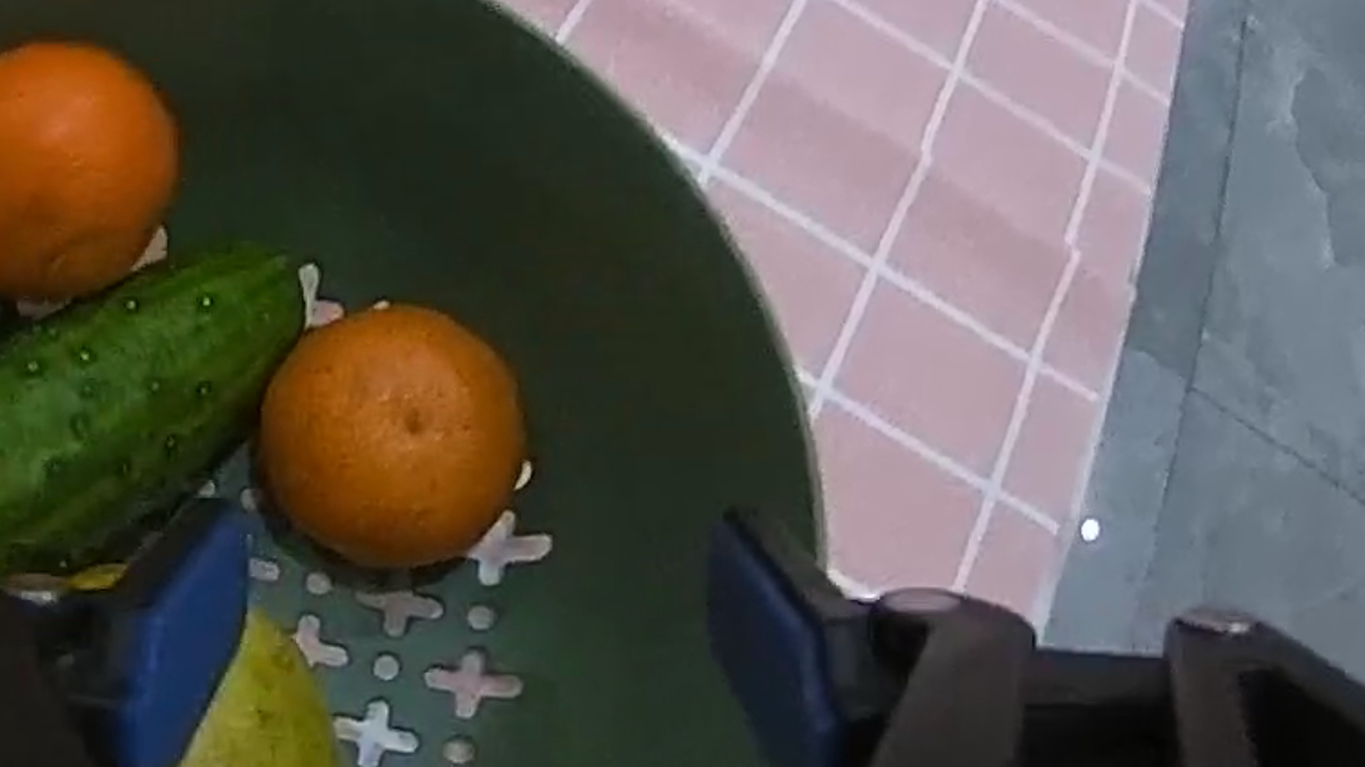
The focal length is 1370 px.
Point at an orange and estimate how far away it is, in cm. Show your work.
Position in the image: (51, 155)
Opposite edges: (47, 42), (47, 298)
Span in pixels = 298 - 42 = 256 px
Physical span: about 4.3 cm
Depth = focal length * physical span / span in pixels = 1370 * 4.3 / 256 = 23.0 cm
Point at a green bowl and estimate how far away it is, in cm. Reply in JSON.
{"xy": [375, 122], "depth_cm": 23.7}
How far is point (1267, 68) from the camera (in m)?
1.034
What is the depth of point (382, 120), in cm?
23.7
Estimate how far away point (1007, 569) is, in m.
0.280
